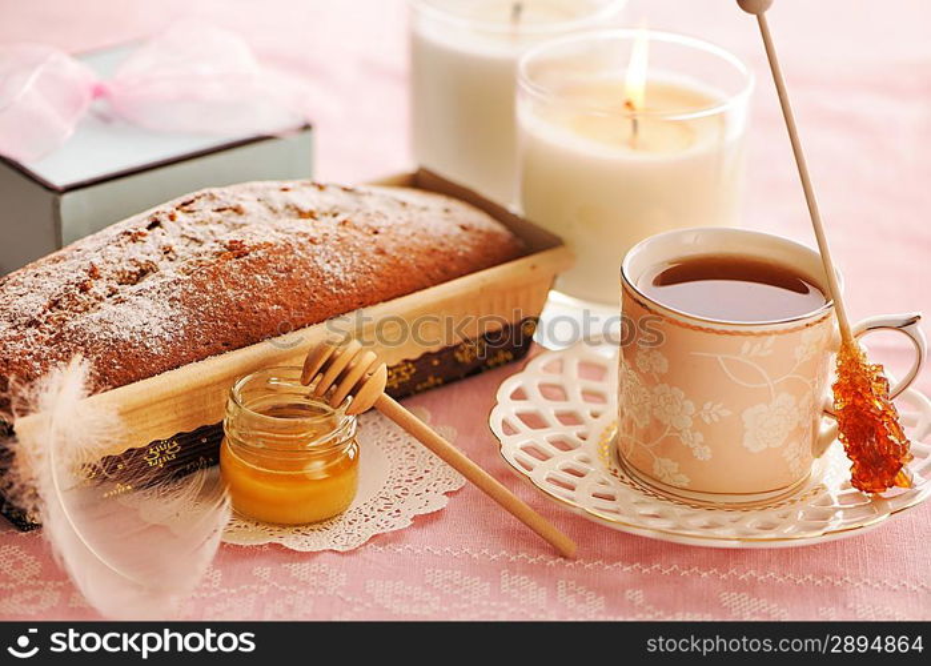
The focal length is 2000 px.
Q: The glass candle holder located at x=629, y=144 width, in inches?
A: 4.0 in
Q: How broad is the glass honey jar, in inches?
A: 1.9 in
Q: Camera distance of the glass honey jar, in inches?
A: 25.8 in
